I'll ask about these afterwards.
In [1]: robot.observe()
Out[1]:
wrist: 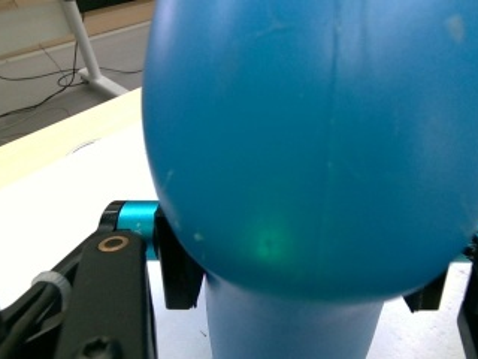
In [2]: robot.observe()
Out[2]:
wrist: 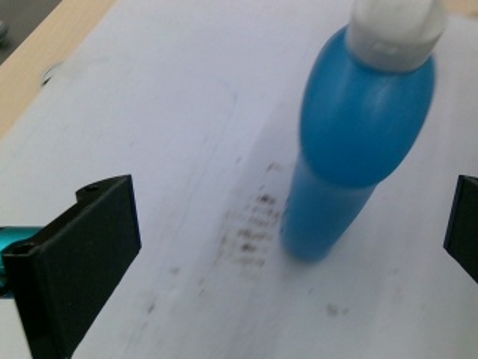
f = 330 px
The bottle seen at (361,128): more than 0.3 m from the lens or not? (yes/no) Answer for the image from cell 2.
no
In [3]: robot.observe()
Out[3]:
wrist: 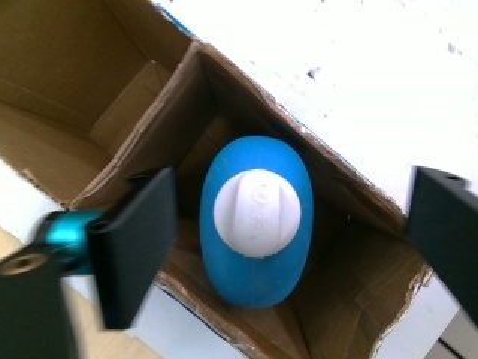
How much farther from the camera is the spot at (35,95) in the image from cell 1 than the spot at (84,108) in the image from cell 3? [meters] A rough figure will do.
1.37 m
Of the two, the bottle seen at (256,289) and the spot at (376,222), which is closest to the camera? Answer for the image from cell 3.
the bottle seen at (256,289)
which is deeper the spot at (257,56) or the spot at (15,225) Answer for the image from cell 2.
the spot at (257,56)
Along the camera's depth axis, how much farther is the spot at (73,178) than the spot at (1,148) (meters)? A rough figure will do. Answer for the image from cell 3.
0.03 m
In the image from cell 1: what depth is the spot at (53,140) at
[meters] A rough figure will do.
0.33 m
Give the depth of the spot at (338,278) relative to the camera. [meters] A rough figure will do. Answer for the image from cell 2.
0.25 m
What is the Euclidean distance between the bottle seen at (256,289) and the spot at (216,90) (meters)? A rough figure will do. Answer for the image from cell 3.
0.13 m
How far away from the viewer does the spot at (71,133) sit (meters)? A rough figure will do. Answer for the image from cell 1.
0.33 m
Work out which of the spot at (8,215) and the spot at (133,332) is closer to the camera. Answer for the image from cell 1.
the spot at (133,332)
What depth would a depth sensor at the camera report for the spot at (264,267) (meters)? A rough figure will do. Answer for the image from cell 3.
0.14 m
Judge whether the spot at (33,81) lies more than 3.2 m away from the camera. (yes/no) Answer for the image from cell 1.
no
